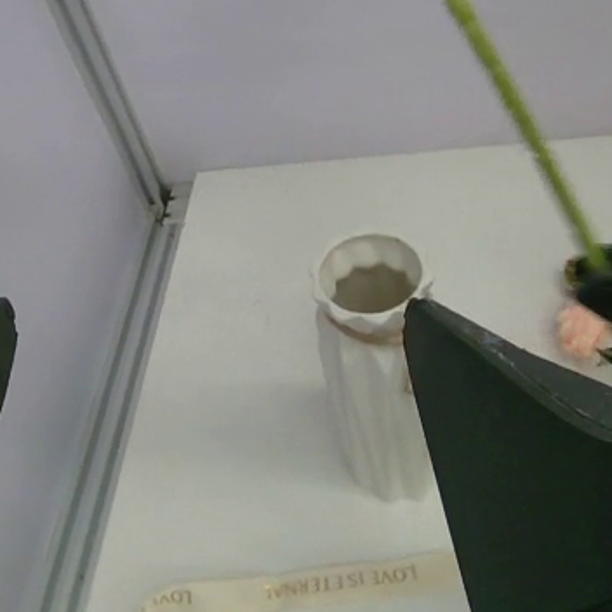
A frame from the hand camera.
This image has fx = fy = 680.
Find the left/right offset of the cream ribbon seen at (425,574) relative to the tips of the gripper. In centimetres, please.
15.4 cm to the right, more or less.
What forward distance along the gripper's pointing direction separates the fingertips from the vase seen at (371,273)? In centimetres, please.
Close to 16.5 cm.
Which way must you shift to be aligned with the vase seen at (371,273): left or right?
Right.
